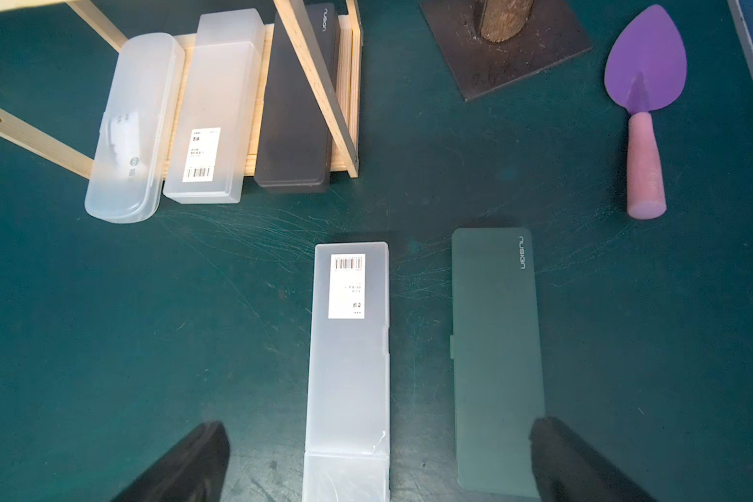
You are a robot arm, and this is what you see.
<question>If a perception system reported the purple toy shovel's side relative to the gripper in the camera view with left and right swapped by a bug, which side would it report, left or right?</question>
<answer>left</answer>
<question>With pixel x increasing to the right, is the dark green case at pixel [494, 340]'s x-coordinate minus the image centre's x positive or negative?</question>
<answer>positive</answer>
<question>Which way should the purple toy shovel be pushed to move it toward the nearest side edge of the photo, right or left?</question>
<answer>right</answer>
